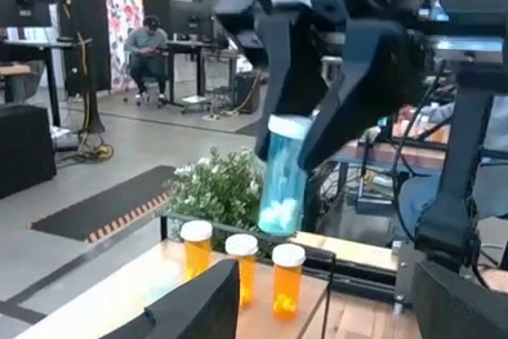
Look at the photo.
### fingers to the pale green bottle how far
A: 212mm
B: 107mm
B: 107mm

